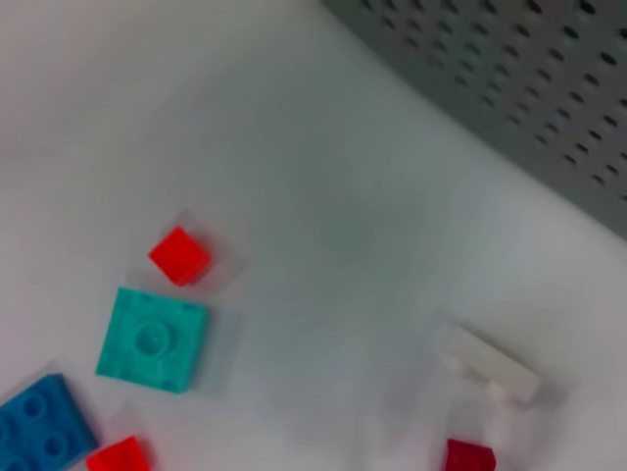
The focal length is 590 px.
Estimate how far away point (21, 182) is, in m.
0.235
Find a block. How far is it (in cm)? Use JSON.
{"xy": [155, 334], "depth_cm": 21.3}
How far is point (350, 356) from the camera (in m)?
0.214
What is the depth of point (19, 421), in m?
0.212
